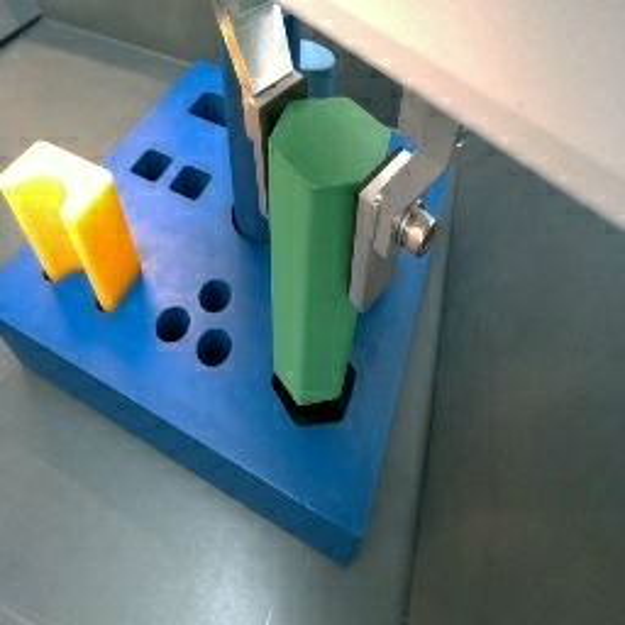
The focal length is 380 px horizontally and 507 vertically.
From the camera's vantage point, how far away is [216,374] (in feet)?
0.646

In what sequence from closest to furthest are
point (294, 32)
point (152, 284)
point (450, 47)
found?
point (450, 47), point (294, 32), point (152, 284)

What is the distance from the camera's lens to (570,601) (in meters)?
0.145

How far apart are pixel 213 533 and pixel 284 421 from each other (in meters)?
0.068

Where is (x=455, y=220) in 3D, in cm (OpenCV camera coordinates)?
(12.7, -5.8, 32.3)

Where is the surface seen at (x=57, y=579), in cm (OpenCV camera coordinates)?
(-12.8, 10.4, 19.5)

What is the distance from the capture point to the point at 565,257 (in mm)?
222

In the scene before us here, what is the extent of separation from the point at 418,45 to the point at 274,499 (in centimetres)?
15.8

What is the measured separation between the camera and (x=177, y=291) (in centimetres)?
22.0

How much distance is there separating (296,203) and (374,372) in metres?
0.102

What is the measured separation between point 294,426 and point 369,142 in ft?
0.352

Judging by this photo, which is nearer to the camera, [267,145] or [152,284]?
[267,145]

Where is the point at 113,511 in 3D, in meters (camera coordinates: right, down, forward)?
(-0.107, 0.083, 0.211)

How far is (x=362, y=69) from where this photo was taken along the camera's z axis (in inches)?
14.68

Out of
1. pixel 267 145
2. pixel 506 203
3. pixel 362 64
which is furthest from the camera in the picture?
pixel 362 64

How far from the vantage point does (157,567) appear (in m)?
0.199

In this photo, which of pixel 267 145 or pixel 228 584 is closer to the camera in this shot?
pixel 267 145

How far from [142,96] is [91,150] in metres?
0.076

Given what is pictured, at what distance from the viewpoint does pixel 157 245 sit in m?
0.236

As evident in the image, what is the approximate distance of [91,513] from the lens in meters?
0.210

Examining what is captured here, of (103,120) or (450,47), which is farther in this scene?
(103,120)

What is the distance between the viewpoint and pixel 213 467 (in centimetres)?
19.6

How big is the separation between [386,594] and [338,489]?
63 millimetres
